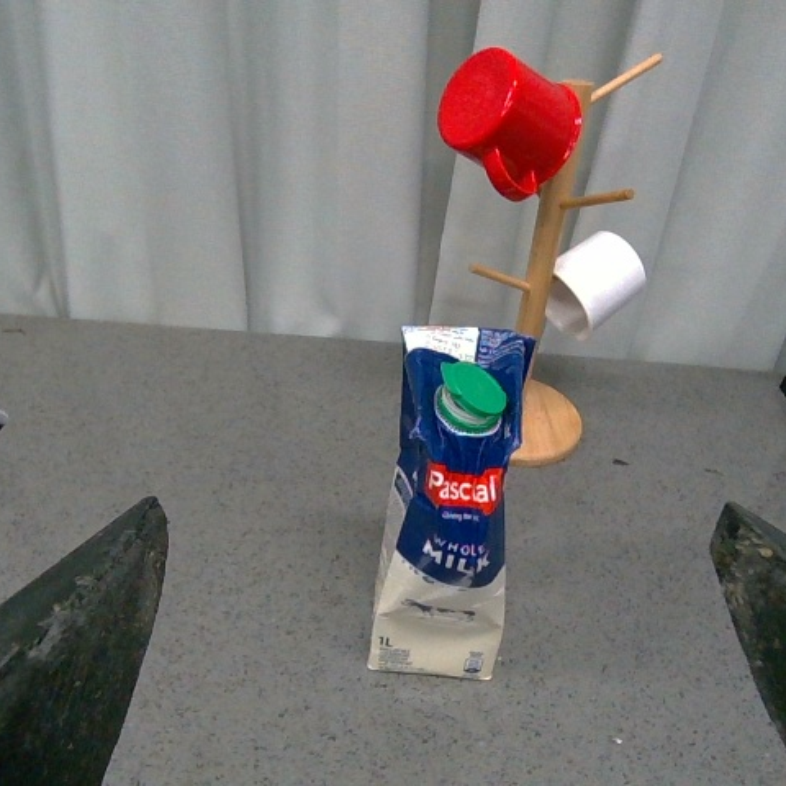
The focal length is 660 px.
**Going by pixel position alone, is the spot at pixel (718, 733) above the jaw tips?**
No.

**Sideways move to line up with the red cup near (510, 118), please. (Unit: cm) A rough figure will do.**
8 centimeters right.

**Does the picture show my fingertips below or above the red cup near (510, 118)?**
Below.

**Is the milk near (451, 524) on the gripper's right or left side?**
Right.

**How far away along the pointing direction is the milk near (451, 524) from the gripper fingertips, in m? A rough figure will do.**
0.15 meters.

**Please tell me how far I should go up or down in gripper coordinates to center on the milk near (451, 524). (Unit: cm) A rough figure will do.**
12 centimeters down.

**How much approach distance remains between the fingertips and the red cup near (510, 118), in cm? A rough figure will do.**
36 centimeters.

